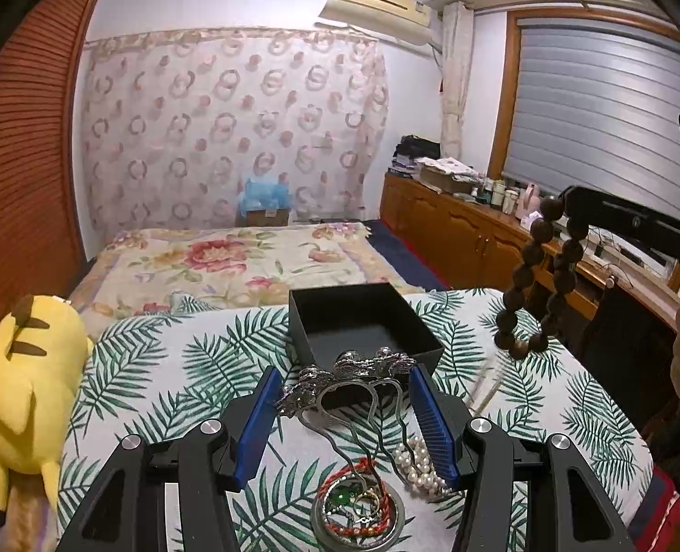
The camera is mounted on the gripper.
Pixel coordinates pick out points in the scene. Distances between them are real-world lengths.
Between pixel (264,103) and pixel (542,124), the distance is 1.9 meters.
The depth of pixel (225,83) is 1.5 meters.
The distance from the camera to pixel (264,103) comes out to 1.7 meters.
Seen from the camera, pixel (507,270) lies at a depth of 1.3 meters.
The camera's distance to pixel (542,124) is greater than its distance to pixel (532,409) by 1.1 meters.
